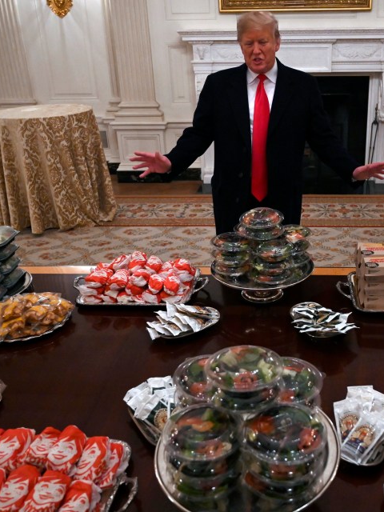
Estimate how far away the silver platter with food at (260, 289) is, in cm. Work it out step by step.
Edge pixels: (211, 273), (314, 270)
Physical size ≈ 30.3 cm
Size in the image = √((314 − 211)² + (273 − 270)²) = 103 px
Focal length ≈ 510 px
Depth = focal length × physical size / size in the image = 510 × 30.3 / 103 = 150.0 cm
